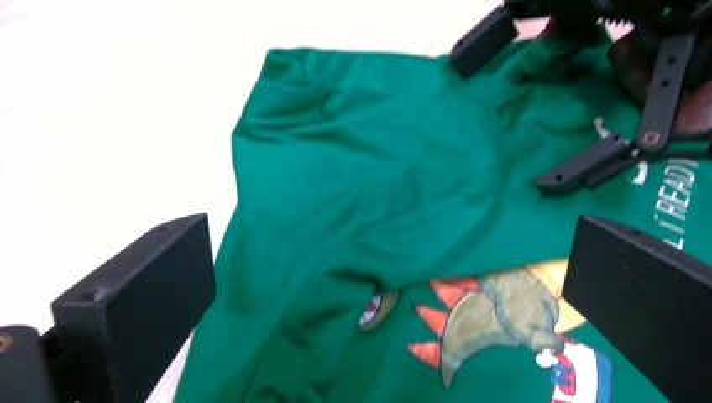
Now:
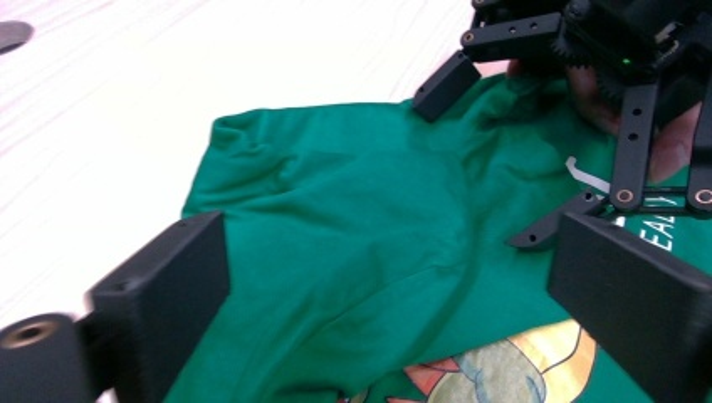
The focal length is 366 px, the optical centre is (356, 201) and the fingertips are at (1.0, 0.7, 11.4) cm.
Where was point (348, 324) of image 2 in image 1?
[388, 230]
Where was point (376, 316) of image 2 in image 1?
[413, 228]
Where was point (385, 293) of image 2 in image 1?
[421, 209]
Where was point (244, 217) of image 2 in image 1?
[291, 142]
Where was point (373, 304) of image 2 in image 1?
[411, 217]
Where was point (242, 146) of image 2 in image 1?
[295, 75]
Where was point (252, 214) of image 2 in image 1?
[298, 140]
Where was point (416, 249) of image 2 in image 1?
[451, 176]
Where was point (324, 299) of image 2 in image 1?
[367, 207]
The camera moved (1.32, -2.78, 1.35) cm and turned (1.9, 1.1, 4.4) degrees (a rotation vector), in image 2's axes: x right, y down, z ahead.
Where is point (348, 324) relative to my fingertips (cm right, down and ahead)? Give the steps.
In image 1: (388, 230)
Lens distortion: small
Corrected for the turn = (388, 230) rotated by (-1.9, -1.1, -4.4) degrees = (384, 240)
Disparity in y = 240 − 324 = -84 px
Pixels from centre = 240 − 201 = 39 px
Depth = (focal length × move down − pixels from centre × move ahead) / disparity = (366 × (-2.78) − 39 × 1.35) / (-84) = (-1017.48 − 52.65) / (-84) = -1070.13 / (-84) = 12.7 cm
Right of the camera = (x − centre x) × depth / focal length = (348 − 356) × 12.7 / 366 = -0.3 cm
Down from the camera = (y − centre y) × depth / focal length = (324 − 201) × 12.7 / 366 = 4.3 cm
Offset = (right, down, depth) − fingertips = (-0.3, 4.3, 12.7) − (1.0, 0.7, 11.4) = (-1.3, 3.6, 1.3) cm
Would the fingertips close on that exact spot? no
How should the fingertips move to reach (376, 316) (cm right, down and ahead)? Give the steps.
In image 1: (413, 228)
Lens distortion: small
Corrected for the turn = (413, 228) rotated by (-1.9, -1.1, -4.4) degrees = (408, 236)
Disparity in y = 236 − 316 = -80 px
Pixels from centre = 236 − 201 = 35 px
Depth = (focal length × move down − pixels from centre × move ahead) / disparity = (366 × (-2.78) − 35 × 1.35) / (-80) = (-1017.48 − 47.25) / (-80) = -1064.73 / (-80) = 13.3 cm
Right of the camera = (x − centre x) × depth / focal length = (376 − 356) × 13.3 / 366 = 0.7 cm
Down from the camera = (y − centre y) × depth / focal length = (316 − 201) × 13.3 / 366 = 4.2 cm
Offset = (right, down, depth) − fingertips = (0.7, 4.2, 13.3) − (1.0, 0.7, 11.4) = (-0.3, 3.5, 1.9) cm
Would the fingertips close on that exact spot? no
